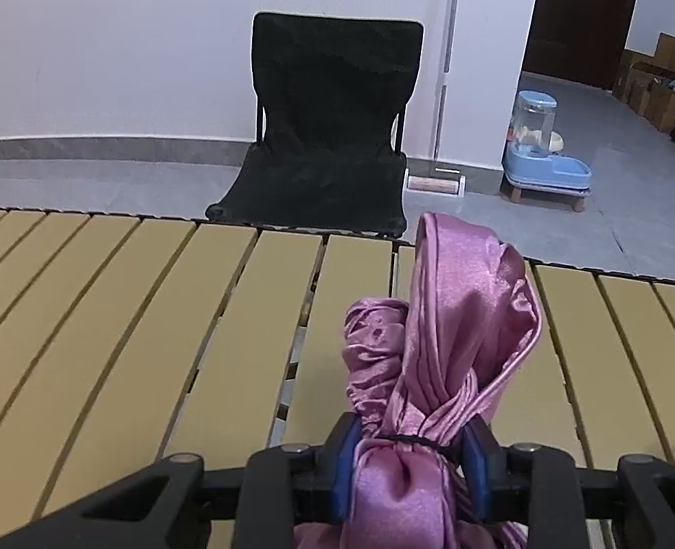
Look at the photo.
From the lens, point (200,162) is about 174.8 cm away.
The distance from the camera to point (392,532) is 10.7 cm.
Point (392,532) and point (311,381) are 20.0 cm apart.
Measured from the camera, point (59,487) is 23.0 cm away.
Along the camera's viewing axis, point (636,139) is 247.7 cm out.
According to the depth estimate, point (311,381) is 30.5 cm from the camera.
